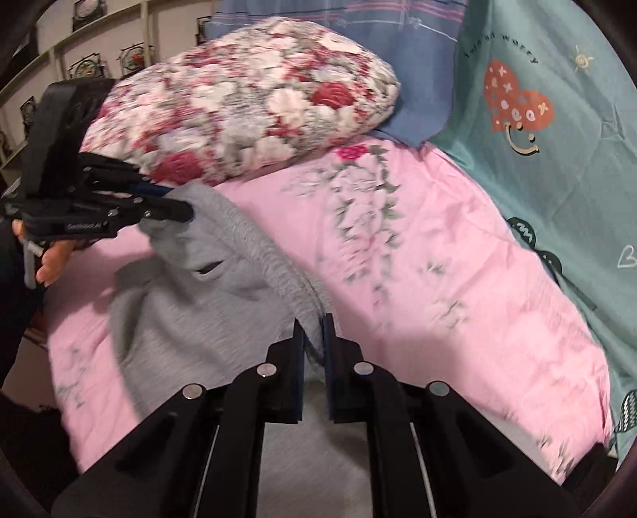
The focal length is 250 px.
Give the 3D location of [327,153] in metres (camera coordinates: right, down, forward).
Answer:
(0.021, -0.196, 0.420)

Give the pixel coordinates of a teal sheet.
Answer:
[557, 167]

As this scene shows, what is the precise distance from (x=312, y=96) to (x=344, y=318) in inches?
13.63

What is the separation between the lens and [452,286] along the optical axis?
0.29 metres

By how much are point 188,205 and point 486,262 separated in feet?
1.26

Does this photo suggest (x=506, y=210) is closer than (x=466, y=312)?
No

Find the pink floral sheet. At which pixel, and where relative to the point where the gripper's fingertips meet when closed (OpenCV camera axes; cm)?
[438,279], offset (16.3, -1.1, 17.1)

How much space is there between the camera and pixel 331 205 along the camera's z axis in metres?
0.36

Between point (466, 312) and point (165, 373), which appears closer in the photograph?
point (165, 373)

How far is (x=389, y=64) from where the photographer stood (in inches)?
14.72

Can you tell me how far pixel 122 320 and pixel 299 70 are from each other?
0.46 m

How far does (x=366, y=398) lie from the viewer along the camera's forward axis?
0.221 feet

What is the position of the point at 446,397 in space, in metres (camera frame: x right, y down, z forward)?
(0.041, 0.043, 0.060)

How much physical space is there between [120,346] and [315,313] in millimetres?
247

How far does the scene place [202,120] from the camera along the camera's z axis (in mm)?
302

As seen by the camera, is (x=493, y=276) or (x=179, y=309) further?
(x=493, y=276)

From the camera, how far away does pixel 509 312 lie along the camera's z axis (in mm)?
264

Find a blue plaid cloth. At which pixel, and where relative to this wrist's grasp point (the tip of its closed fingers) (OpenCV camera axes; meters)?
(414, 80), offset (0.190, -0.386, 0.224)

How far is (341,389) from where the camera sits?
0.234 ft

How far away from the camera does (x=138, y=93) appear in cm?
30.6

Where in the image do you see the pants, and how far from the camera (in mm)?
(191, 319), 248 mm
